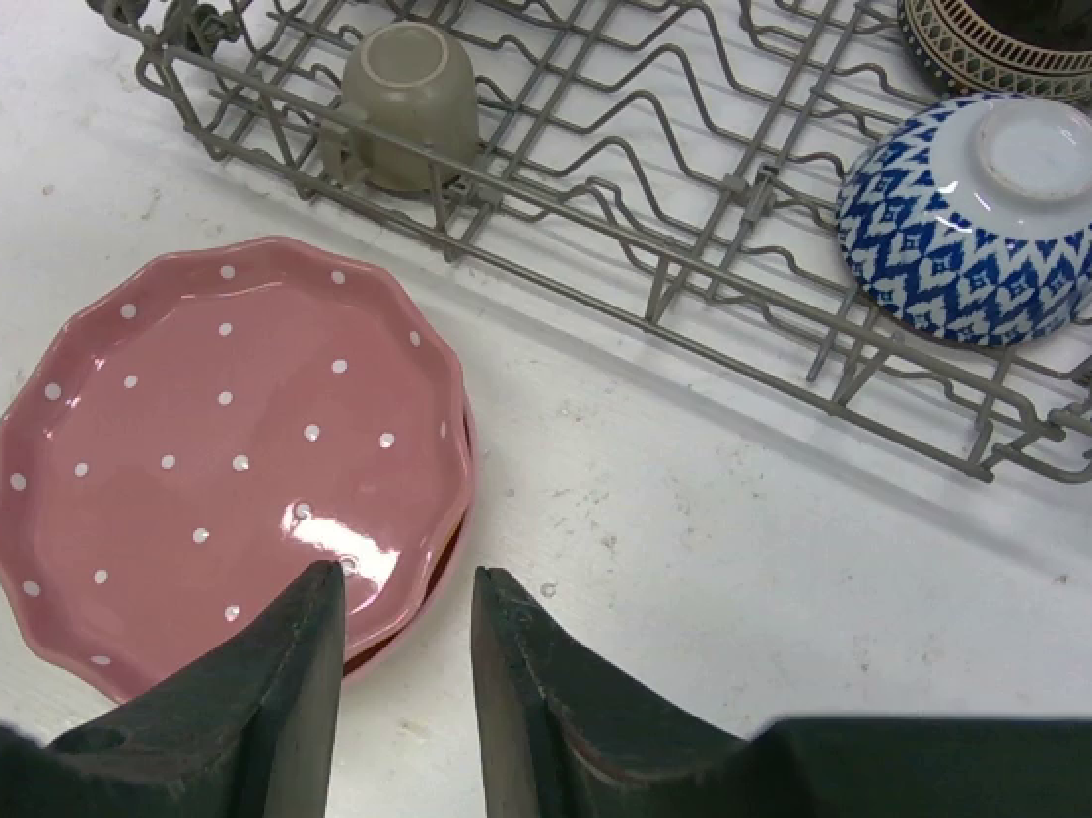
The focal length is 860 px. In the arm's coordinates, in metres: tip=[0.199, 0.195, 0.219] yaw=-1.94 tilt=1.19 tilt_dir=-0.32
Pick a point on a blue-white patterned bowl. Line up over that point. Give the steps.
Blue-white patterned bowl: at (982, 207)
Going straight down, the gripper lands at: (470, 676)
Offset right in the image ≈ 0.211 m
Offset up in the image ≈ 0.175 m
Image right, in the arm's axes = (cos(yaw), sin(yaw)) = (cos(-1.94), sin(-1.94)) = (-0.361, -0.933)
Image up, in the arm's axes = (-sin(yaw), cos(yaw)) = (0.933, -0.361)
Move = offset right × image right + offset up × image up = 0.211 × (-0.361, -0.933) + 0.175 × (0.933, -0.361) = (0.087, -0.260) m
New position = tip + move = (0.199, 0.195) + (0.087, -0.260) = (0.286, -0.065) m
Length of the move = √(0.087² + (-0.260)²) = 0.274 m
Already lined up (within 0.02 m)? 0.274 ≥ 0.02, so no
